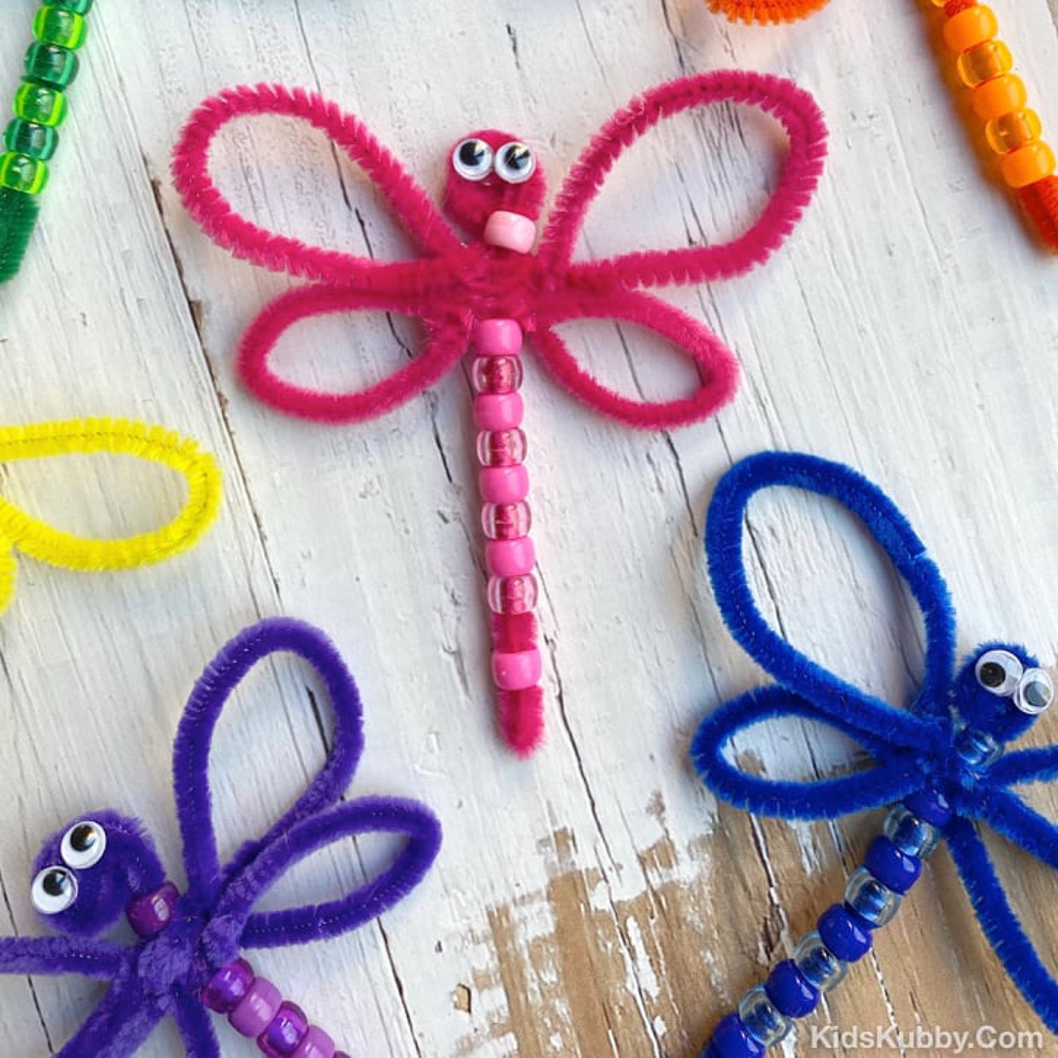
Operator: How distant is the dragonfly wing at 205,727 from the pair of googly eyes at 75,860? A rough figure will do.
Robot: Approximately 32mm
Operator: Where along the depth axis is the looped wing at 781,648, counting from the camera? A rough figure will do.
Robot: Approximately 295mm
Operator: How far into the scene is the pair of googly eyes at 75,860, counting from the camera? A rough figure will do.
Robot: Approximately 281mm
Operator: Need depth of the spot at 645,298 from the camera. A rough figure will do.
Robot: Approximately 301mm
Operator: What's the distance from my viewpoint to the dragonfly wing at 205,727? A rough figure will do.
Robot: Approximately 289mm
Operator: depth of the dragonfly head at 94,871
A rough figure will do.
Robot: Approximately 287mm
